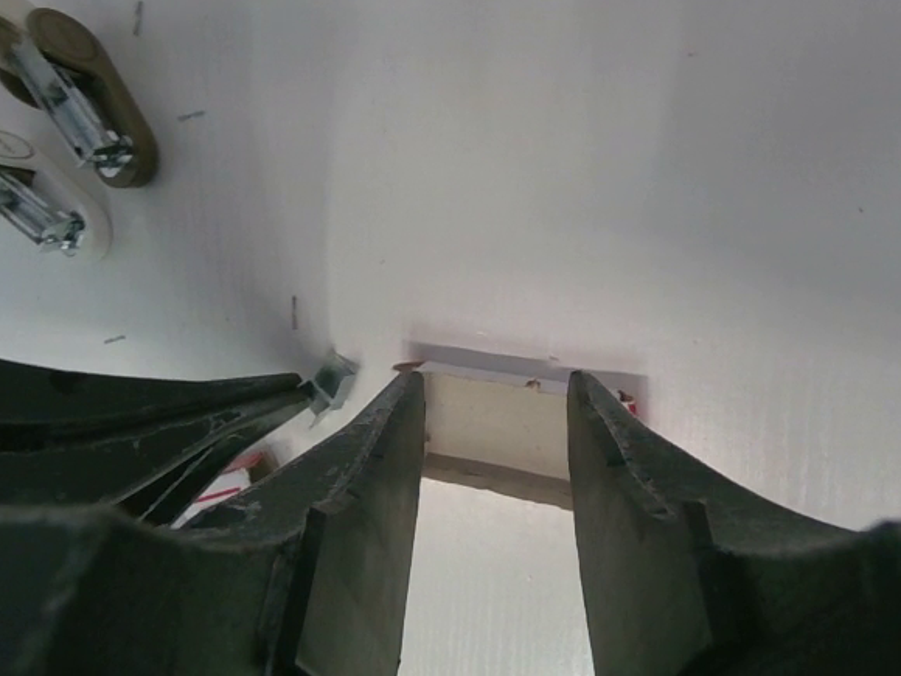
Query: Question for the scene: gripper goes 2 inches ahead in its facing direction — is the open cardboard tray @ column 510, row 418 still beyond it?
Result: no
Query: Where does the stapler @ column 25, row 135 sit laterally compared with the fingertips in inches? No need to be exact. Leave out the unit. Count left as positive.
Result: +8
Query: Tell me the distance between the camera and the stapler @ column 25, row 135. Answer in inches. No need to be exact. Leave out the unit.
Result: 11
